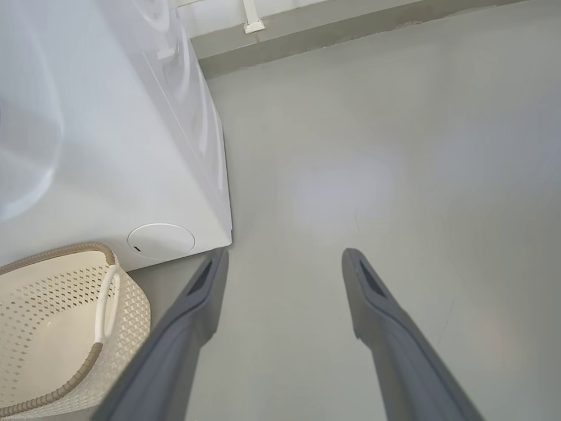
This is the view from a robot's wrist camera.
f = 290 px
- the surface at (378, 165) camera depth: 55 cm
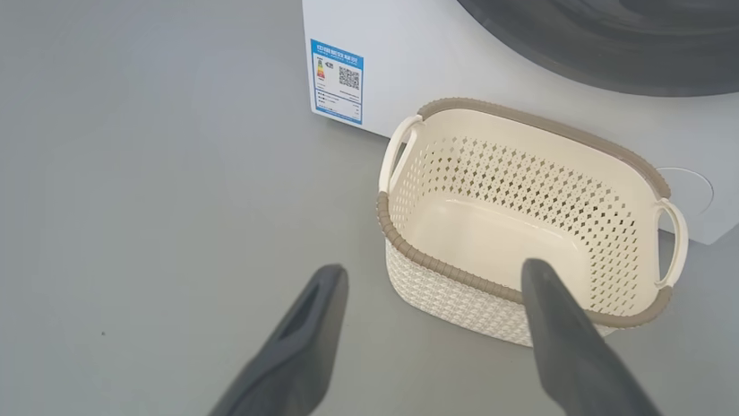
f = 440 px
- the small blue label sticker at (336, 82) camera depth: 53 cm
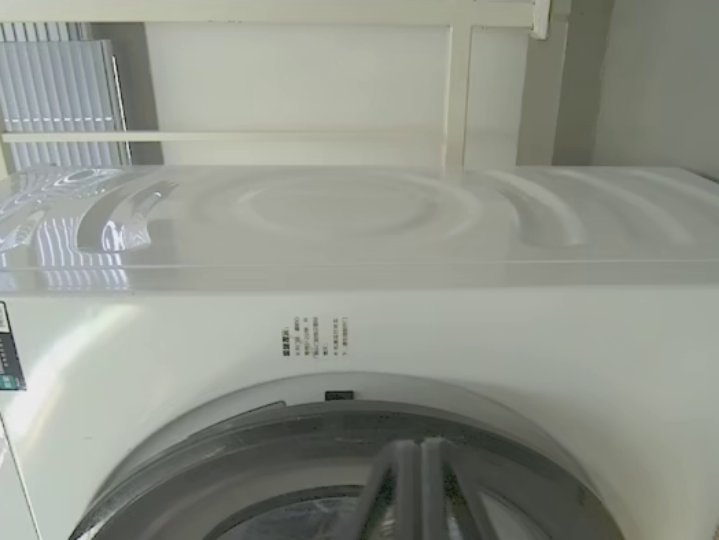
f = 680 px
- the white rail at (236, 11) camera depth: 100 cm
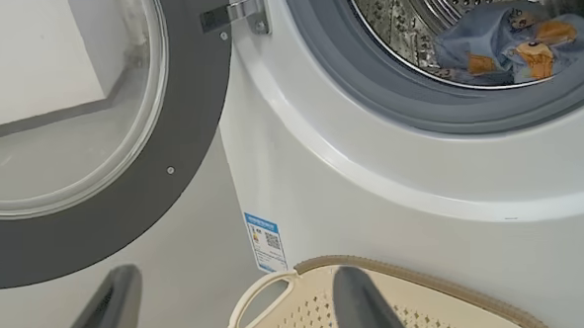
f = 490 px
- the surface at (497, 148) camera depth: 41 cm
